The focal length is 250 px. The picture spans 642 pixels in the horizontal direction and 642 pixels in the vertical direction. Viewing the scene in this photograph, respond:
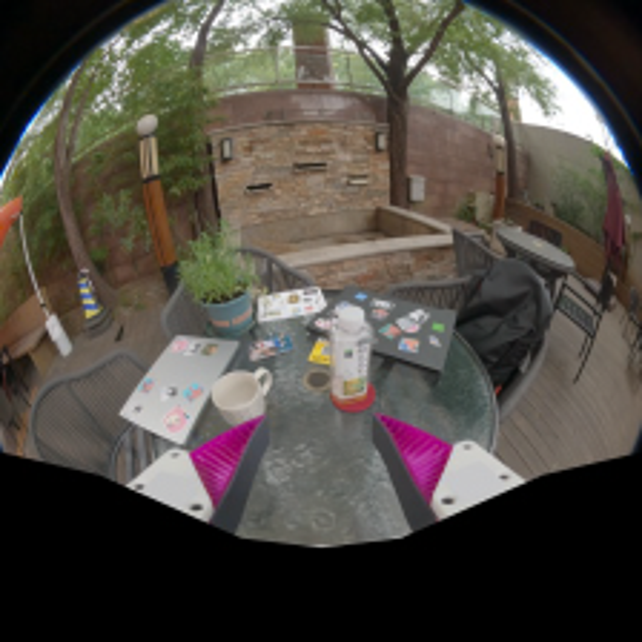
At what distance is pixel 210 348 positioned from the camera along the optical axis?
606 millimetres

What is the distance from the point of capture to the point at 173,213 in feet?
7.962

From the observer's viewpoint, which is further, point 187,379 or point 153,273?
point 153,273

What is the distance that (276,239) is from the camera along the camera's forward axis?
3.280 m

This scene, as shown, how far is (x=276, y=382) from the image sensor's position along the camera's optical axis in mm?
529

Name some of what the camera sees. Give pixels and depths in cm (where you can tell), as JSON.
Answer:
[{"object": "flat tray", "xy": [179, 382], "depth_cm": 50.4}, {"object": "black chair", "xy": [508, 316], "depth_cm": 59.6}, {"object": "white mug", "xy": [242, 391], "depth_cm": 45.6}, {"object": "potted plant", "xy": [216, 276], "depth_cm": 58.9}, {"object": "clear bottle", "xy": [351, 359]}, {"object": "dark tablet-like slab", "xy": [419, 333], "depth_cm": 59.5}]

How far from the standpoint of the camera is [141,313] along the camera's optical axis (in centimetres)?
230.2

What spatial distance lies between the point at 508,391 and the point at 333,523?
0.592m

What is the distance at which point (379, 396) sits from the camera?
1.571 ft

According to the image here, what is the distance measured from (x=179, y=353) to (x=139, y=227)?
2268 millimetres

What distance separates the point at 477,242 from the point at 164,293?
10.439ft

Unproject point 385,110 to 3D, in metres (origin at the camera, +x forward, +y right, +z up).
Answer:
(2.655, 0.950, 3.160)

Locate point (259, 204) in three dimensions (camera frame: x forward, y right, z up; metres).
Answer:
(2.955, -0.824, 1.495)

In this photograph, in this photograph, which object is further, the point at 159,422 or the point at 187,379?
the point at 187,379

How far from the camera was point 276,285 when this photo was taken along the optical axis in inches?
50.26

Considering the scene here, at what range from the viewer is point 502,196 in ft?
9.719

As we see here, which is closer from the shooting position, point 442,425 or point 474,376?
point 442,425

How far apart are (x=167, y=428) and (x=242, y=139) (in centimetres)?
324.4
